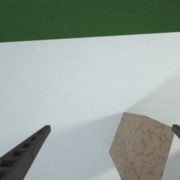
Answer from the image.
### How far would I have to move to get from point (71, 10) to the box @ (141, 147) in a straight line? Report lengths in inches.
roughly 59.4 inches

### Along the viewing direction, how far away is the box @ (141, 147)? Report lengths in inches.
roughly 5.1 inches

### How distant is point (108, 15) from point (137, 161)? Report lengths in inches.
roughly 58.4 inches

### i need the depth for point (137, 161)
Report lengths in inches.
roughly 5.0 inches

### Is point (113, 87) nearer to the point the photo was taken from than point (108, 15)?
yes

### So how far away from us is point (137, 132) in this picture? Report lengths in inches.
roughly 5.5 inches

